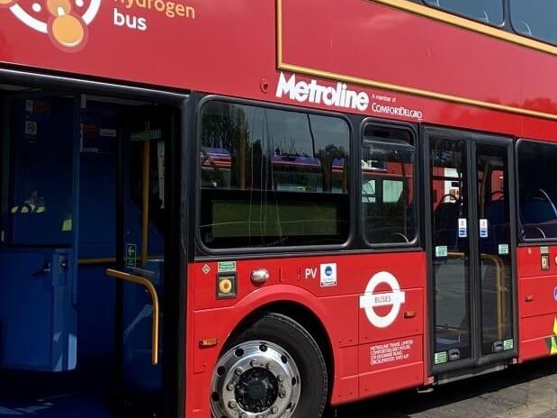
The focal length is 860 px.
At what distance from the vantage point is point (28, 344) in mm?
6309

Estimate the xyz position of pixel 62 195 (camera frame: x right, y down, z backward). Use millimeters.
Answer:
(-1500, -120, -6438)

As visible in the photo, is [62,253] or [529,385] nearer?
[62,253]

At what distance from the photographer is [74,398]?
20.4 ft

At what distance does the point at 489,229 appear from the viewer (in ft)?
24.9

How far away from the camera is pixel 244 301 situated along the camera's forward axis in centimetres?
567

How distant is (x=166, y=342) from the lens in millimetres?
5455

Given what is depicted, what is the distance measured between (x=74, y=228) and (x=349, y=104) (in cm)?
213

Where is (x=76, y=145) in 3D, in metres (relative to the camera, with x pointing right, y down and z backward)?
(-1.39, -0.47, -6.31)

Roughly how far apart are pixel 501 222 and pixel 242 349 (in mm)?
3055

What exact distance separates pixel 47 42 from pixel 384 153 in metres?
2.79

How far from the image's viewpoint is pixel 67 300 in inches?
245

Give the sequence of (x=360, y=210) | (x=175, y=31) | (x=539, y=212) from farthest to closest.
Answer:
(x=539, y=212), (x=360, y=210), (x=175, y=31)

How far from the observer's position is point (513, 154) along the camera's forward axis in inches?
306

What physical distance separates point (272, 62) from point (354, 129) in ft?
3.02

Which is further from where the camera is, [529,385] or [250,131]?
[529,385]

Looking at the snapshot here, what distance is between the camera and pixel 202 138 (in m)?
5.50

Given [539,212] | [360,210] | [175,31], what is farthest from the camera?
[539,212]

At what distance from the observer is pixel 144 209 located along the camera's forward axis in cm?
591

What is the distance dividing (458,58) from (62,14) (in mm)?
3662

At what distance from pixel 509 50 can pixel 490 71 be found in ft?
1.35

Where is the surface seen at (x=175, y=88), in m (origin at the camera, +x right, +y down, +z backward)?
(-0.61, -0.75, -5.35)
